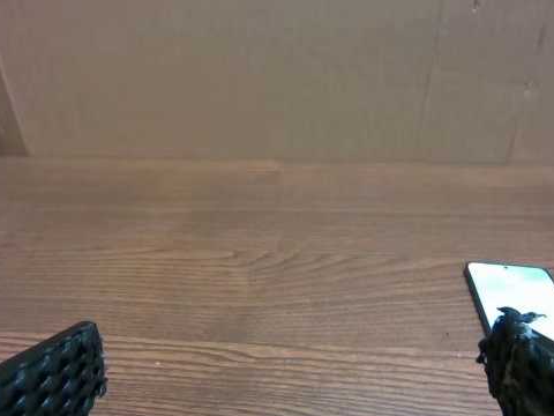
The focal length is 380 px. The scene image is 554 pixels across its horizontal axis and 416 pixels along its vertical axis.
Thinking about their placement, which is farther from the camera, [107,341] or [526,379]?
[107,341]

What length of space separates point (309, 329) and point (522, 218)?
1.044 feet

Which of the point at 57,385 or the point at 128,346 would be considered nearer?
the point at 57,385

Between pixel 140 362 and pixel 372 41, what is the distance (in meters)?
0.49

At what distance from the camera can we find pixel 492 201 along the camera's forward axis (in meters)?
0.49

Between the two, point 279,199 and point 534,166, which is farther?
point 534,166

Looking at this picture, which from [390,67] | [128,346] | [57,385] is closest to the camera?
[57,385]

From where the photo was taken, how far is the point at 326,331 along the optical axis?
0.31 m

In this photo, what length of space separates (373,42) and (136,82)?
35.9 cm

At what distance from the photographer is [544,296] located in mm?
324

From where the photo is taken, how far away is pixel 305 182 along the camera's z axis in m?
0.55

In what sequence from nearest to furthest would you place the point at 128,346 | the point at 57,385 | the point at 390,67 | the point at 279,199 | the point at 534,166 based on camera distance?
the point at 57,385 < the point at 128,346 < the point at 279,199 < the point at 390,67 < the point at 534,166

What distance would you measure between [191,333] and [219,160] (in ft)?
1.22

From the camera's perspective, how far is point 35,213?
1.617ft

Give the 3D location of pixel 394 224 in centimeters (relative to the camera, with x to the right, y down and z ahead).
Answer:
(14.1, 2.0, 44.8)

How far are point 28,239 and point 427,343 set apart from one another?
1.444ft

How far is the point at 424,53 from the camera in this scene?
52.7cm

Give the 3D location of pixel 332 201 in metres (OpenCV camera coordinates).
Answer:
(0.075, -0.008, 0.500)

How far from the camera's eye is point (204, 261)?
0.40m

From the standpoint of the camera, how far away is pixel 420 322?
1.032 feet

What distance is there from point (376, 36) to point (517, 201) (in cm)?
29.5

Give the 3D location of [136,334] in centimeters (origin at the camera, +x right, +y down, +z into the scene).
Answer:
(-11.6, 10.5, 31.3)

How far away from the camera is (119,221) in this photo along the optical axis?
1.541 feet
